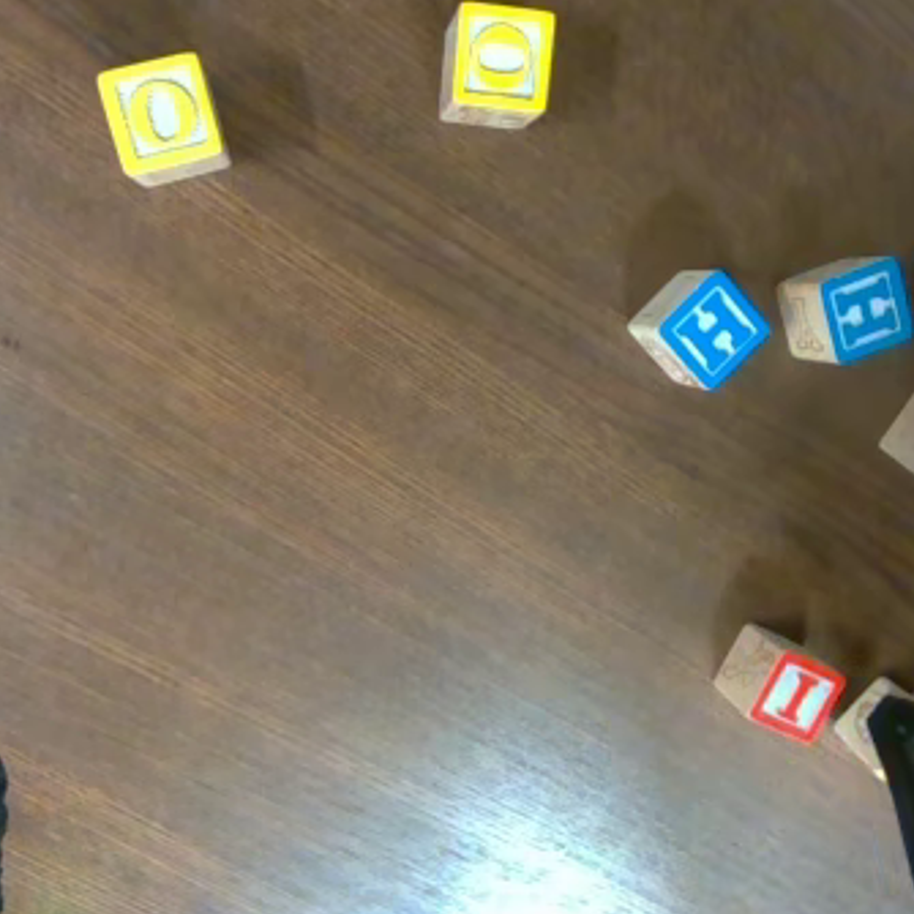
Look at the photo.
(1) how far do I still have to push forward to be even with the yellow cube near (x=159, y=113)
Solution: 0.212 metres forward.
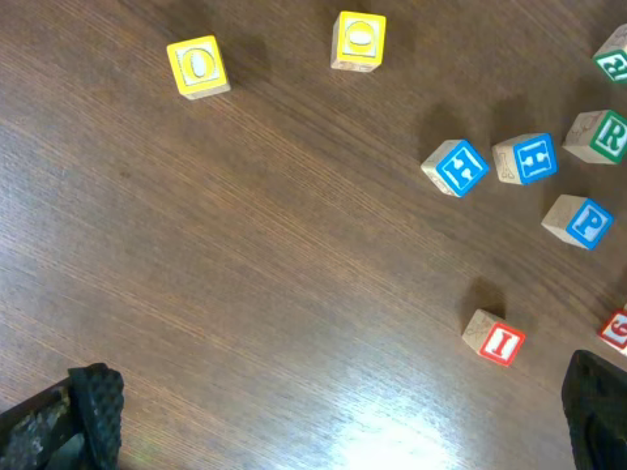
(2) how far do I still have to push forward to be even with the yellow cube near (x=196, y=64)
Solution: 0.212 metres forward.
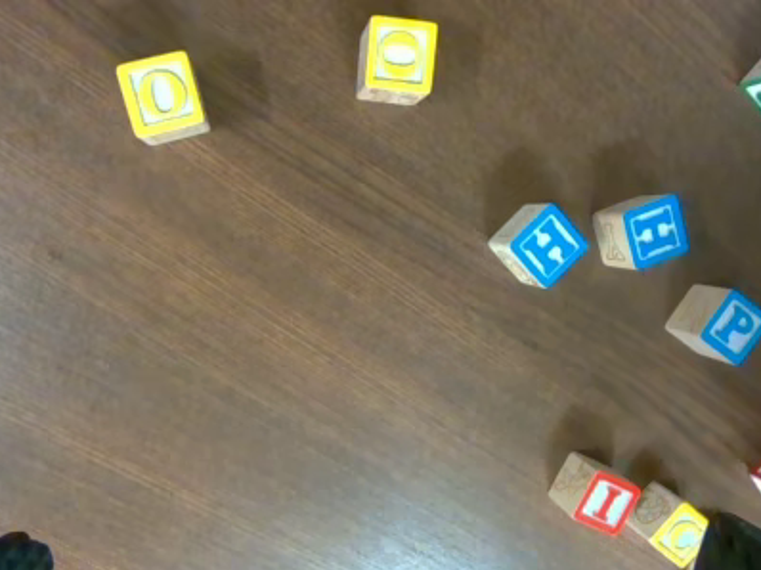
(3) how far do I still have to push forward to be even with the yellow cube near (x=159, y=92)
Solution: 0.212 metres forward.
